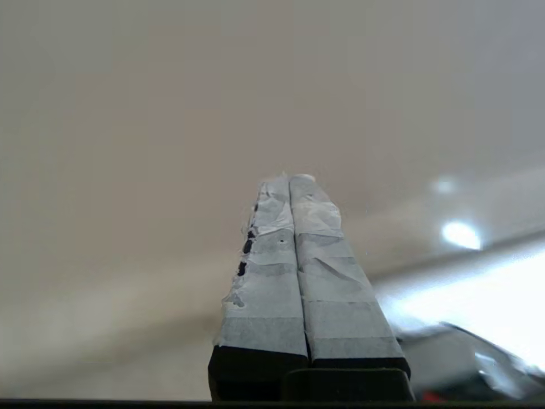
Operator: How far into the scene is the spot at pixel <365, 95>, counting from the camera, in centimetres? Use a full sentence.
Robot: From the viewpoint of this photo, the spot at pixel <365, 95> is 24.7 cm away.
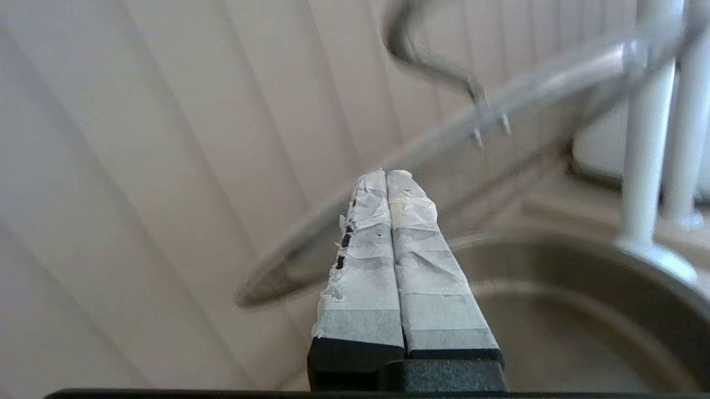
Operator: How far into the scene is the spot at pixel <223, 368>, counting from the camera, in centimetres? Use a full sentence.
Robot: From the viewpoint of this photo, the spot at pixel <223, 368> is 38.2 cm away.
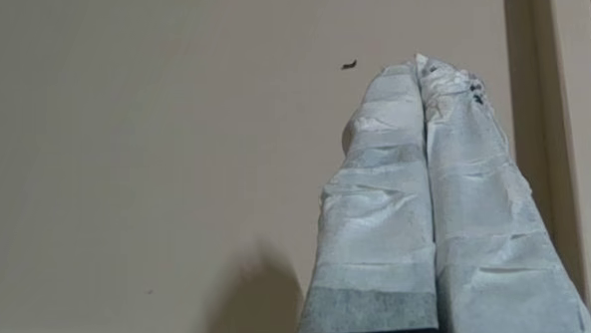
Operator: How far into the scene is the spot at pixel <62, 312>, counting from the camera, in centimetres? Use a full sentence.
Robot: From the viewpoint of this photo, the spot at pixel <62, 312> is 20.3 cm away.
